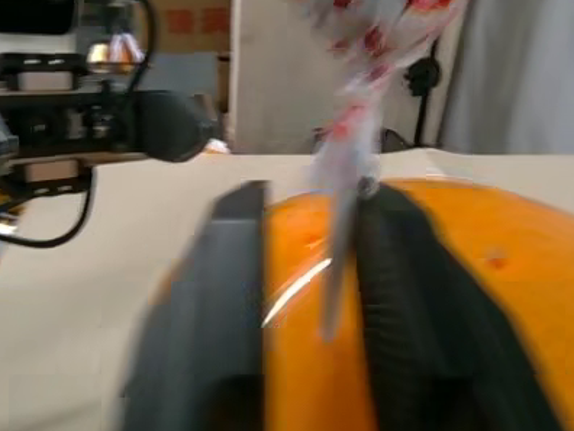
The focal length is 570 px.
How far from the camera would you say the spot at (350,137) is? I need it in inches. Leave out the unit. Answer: 3.7
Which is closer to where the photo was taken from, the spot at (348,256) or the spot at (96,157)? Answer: spot at (348,256)
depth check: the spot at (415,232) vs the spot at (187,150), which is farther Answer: spot at (187,150)
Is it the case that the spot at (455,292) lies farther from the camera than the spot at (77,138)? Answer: Nope
